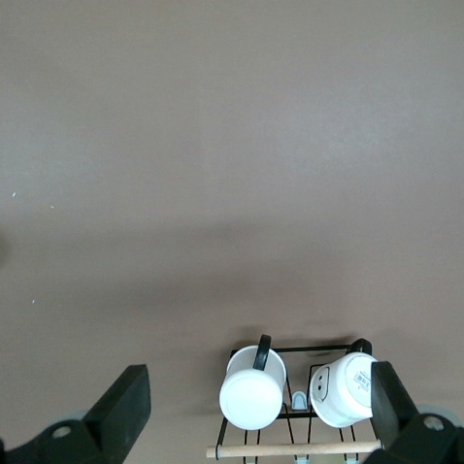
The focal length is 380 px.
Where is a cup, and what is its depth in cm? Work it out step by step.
Position in the image: (251, 390)
Edges: (246, 429), (258, 345)
Size in the image = √((258 - 246)² + (429 - 345)²) = 85 px
Actual size ≈ 11.3 cm
Distance from the camera = focal length · actual size / size in the image = 380 · 11.3 / 85 = 50.5 cm
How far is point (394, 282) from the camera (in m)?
0.632
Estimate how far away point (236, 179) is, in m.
0.604
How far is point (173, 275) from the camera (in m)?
0.632
